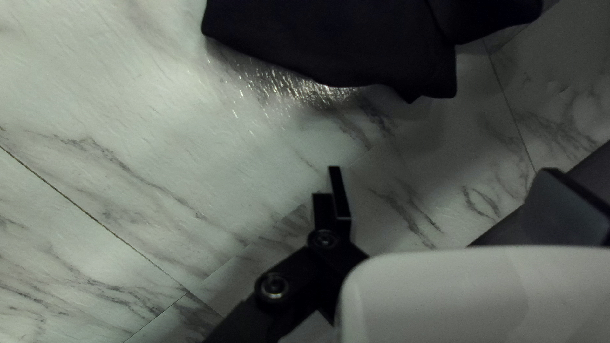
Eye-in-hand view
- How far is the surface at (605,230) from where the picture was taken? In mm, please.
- Approximately 110 mm.
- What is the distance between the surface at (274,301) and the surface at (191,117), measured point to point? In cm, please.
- I'd say 16.8 cm.
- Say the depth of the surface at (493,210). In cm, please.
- 32.3 cm, roughly.
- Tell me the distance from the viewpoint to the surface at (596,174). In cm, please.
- Roughly 32.5 cm.
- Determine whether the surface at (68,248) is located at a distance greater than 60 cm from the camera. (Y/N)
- N
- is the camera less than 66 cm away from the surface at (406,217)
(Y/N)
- Y
